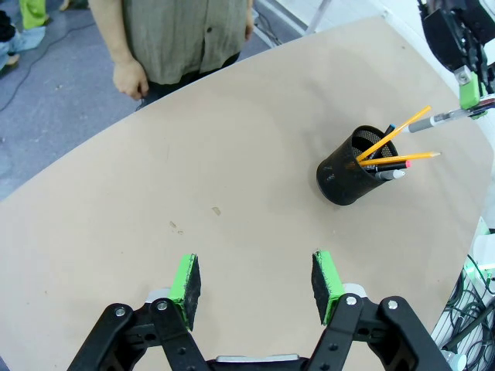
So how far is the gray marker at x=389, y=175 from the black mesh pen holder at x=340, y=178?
2.7 inches
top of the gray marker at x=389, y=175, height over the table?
4.4 inches
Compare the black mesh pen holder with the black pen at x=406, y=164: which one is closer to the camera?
the black pen
